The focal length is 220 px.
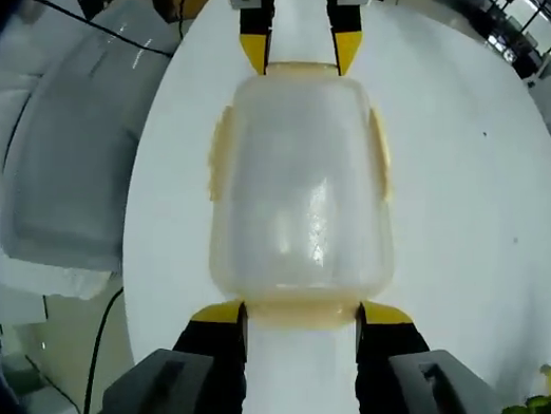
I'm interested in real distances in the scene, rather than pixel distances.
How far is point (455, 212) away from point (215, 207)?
30.7 cm

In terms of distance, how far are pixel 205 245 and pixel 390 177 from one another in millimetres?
229

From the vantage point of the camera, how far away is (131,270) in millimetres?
225

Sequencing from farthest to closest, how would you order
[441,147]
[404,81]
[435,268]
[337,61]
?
[404,81] > [441,147] > [435,268] > [337,61]

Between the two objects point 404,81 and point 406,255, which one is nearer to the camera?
point 406,255

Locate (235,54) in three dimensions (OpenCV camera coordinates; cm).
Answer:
(-7.2, -25.2, 30.6)

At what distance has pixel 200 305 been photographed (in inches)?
8.48

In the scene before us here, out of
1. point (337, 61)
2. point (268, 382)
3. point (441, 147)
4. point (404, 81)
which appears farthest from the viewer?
point (404, 81)

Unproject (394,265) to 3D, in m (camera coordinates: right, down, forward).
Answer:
(0.132, 0.067, 0.220)

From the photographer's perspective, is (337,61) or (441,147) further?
(441,147)

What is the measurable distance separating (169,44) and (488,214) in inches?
25.61

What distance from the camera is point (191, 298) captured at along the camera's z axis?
21.7 centimetres

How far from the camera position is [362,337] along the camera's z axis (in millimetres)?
72

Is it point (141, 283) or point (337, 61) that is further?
point (141, 283)

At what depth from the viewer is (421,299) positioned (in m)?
0.208

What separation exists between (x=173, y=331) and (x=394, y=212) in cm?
29.0

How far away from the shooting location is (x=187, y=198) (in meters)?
0.245

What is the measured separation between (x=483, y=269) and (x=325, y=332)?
253 mm

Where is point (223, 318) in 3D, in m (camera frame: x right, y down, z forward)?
(-0.024, 0.049, 0.088)

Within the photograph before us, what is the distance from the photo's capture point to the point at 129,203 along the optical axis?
246mm

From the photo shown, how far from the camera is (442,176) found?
246mm

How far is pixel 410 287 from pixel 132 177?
1.223ft

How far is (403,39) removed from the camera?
1.091 ft
